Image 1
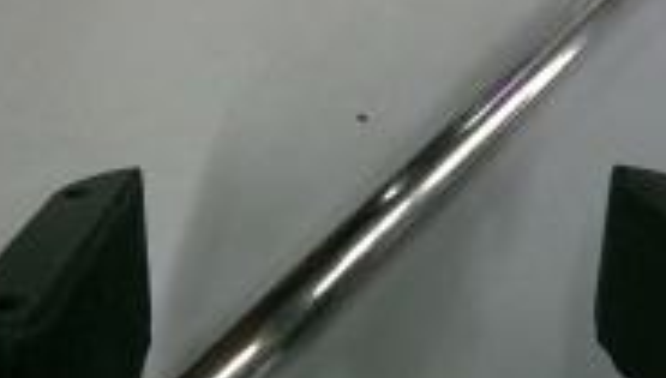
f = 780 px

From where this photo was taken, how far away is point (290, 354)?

12.6 cm

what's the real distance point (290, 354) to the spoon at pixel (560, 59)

6.4 cm

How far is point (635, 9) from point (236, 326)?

8.1 cm

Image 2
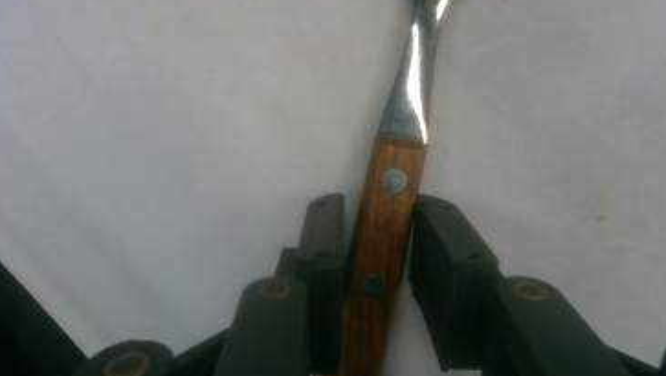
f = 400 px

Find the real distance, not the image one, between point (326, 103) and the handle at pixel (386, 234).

4.6 cm

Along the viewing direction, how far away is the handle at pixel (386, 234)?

8.3 cm

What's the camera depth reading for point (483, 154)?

11.0 cm

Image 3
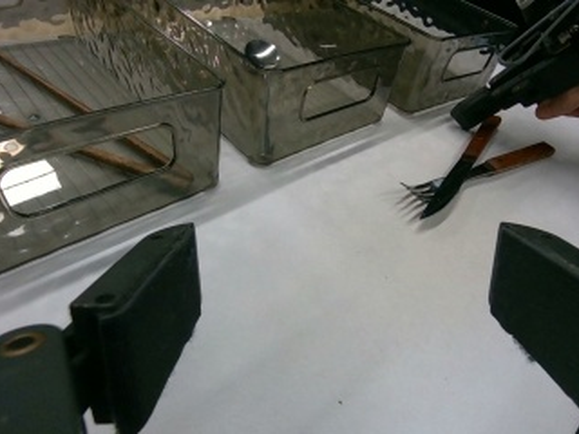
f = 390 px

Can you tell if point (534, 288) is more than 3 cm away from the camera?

yes

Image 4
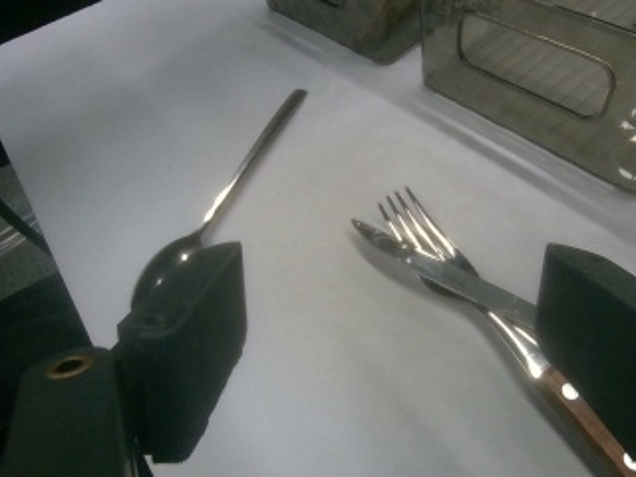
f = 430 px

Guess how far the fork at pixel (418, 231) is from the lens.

21.7 cm

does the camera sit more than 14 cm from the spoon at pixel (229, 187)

yes

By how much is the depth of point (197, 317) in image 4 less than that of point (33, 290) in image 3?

12.6 cm

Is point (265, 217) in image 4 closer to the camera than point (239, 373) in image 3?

no

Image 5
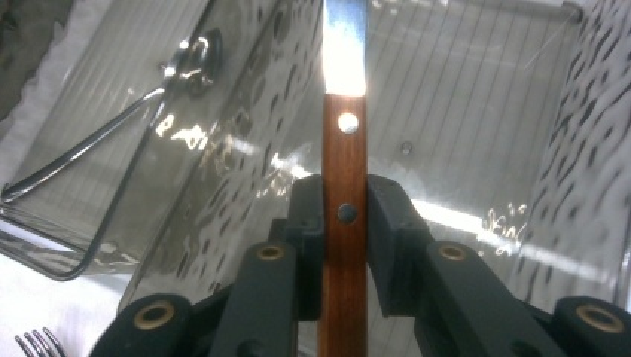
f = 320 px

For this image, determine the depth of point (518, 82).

19.8 cm

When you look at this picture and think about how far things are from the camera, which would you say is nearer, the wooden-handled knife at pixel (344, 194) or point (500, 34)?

the wooden-handled knife at pixel (344, 194)

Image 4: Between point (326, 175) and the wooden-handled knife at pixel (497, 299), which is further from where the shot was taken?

point (326, 175)

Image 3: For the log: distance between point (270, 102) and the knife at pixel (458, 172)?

16.5 cm

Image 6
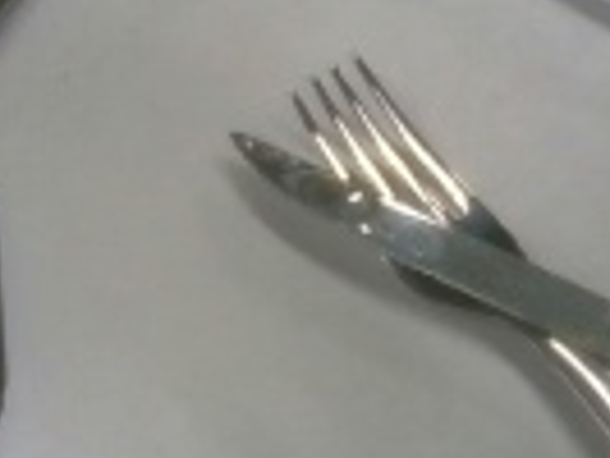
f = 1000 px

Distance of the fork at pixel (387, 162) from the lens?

22.1 cm

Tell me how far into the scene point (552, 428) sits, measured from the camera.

18.7 cm

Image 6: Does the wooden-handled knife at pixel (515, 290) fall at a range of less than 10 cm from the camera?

no

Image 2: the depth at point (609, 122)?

10.8 cm

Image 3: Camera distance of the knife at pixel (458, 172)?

31.2 cm

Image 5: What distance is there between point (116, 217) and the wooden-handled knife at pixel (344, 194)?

10.1 cm

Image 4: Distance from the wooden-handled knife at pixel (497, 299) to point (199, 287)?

14.2 cm

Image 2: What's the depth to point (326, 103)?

11.2 cm

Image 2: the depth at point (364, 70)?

11.1 cm

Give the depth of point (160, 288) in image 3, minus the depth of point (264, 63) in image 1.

-4.5 cm

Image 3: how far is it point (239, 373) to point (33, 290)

11.0 cm

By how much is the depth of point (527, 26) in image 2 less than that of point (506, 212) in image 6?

10.2 cm

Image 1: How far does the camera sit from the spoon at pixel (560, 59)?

12.4 cm

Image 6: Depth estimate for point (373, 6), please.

24.6 cm

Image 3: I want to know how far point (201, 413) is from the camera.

17.0 cm

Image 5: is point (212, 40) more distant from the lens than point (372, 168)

no

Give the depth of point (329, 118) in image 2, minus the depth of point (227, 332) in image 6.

-9.1 cm

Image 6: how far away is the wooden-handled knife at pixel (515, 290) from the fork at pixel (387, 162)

4.4 cm

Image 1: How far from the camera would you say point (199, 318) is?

12.6 cm

